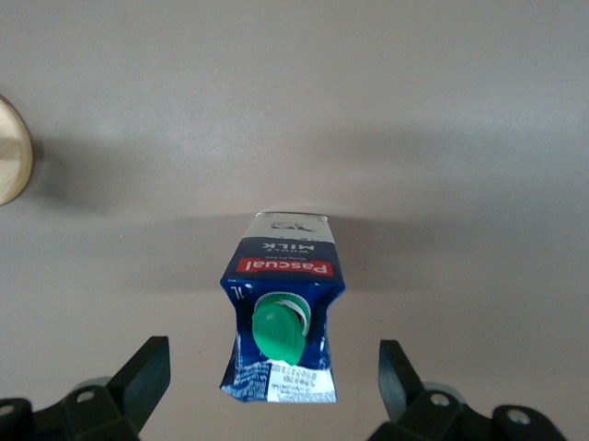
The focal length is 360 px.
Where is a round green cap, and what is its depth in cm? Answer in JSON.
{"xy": [277, 326], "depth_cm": 18.3}
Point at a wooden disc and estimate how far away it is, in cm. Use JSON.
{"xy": [15, 141], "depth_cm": 35.7}
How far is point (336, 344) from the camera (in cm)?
41.6
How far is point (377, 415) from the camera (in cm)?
43.9
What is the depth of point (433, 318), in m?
0.408
